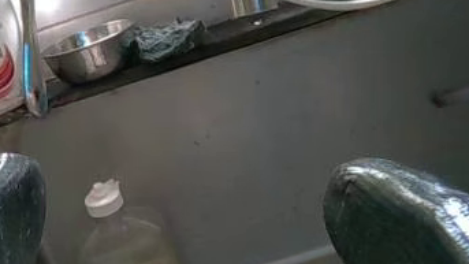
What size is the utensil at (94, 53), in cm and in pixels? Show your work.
True size ~ 6.5 cm
Edge pixels: (50, 68), (123, 44)
Size in pixels = sqrt((123 - 50)**2 + (68 - 44)**2) = 77 px
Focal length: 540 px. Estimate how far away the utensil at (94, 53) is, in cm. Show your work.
Distance = focal length * true size / size in pixels = 540 * 6.5 / 77 = 45.6 cm
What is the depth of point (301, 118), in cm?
47.9
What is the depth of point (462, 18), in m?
0.452
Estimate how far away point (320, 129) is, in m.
0.483
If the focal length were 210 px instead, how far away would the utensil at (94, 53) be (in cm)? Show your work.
Distance = focal length * true size / size in pixels = 210 * 6.5 / 77 = 17.7 cm
